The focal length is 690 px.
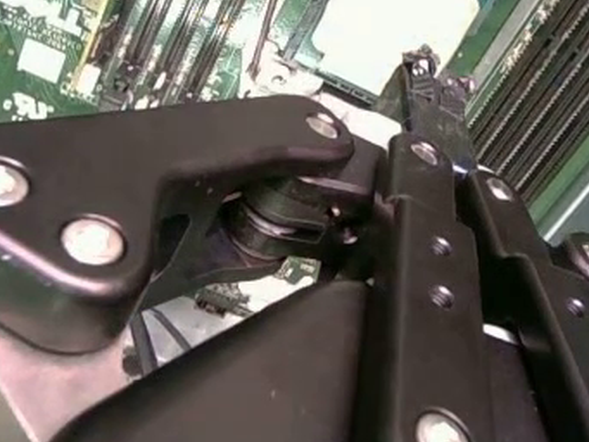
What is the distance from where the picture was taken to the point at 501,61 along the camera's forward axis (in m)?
0.218

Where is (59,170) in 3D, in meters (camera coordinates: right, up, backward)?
(-0.026, 0.006, -0.079)

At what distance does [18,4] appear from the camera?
0.219 m

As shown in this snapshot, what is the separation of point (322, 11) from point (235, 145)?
4.74 inches

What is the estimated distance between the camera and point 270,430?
68mm

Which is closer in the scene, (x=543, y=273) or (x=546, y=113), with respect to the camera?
(x=543, y=273)

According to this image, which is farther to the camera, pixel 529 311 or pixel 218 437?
pixel 529 311

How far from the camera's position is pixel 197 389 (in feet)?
0.223

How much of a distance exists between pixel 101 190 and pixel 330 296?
30 mm

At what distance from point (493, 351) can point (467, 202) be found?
3.9cm

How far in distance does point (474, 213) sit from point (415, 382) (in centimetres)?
5.8

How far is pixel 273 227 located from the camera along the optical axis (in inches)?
4.53

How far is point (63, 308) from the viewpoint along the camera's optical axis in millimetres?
69

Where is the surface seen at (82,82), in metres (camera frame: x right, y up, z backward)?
(-0.064, 0.043, -0.213)

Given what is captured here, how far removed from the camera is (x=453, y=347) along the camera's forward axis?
78mm

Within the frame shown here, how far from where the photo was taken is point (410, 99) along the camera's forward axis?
0.150m

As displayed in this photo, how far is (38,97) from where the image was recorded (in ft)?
0.783

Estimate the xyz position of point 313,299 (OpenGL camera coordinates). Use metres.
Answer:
(0.003, -0.010, -0.086)

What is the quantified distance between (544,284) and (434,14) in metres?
0.128

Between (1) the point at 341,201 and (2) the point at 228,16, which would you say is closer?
(1) the point at 341,201

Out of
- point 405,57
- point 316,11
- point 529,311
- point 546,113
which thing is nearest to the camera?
point 529,311

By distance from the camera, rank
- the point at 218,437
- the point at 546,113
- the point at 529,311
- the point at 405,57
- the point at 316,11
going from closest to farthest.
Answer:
the point at 218,437 < the point at 529,311 < the point at 405,57 < the point at 316,11 < the point at 546,113

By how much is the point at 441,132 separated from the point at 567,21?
9.3cm
